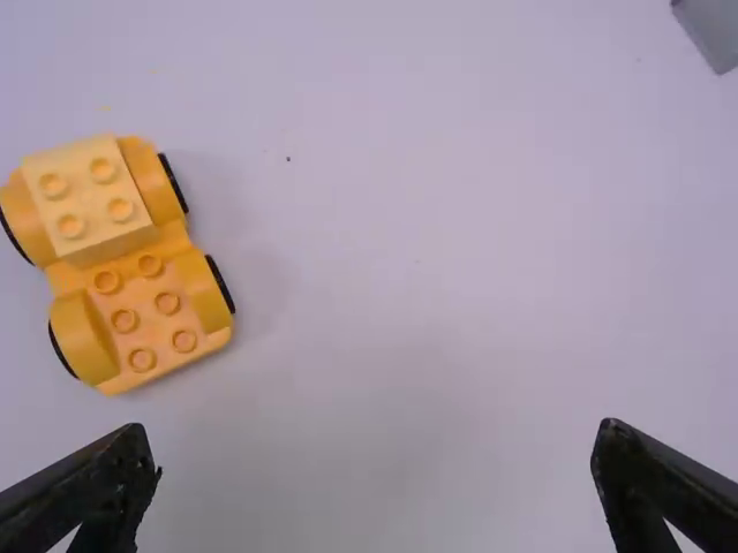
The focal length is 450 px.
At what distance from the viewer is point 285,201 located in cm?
21.5

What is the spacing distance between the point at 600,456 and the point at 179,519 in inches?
6.17

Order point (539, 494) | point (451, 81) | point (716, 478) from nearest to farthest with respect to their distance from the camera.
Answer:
point (716, 478) < point (539, 494) < point (451, 81)

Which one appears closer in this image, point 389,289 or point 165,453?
point 165,453

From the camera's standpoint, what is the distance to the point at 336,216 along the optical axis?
0.22 m

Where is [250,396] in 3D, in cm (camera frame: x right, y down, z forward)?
(-5.0, 4.9, 19.1)

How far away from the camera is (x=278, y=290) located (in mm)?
204

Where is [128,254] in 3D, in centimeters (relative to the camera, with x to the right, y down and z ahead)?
(-9.1, -1.1, 17.0)

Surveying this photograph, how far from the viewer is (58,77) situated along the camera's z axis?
7.95 inches

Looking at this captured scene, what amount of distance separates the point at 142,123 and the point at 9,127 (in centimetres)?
5.2

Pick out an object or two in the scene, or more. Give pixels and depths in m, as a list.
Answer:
- toy taxi (115, 259): 0.168 m

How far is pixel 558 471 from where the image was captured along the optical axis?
21.7 centimetres

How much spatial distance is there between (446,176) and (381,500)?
6.34 inches

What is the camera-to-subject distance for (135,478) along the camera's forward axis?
89mm

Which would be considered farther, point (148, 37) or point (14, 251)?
point (148, 37)

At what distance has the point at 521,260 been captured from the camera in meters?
0.24

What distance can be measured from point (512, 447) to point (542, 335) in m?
0.06

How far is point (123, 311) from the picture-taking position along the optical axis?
0.544ft
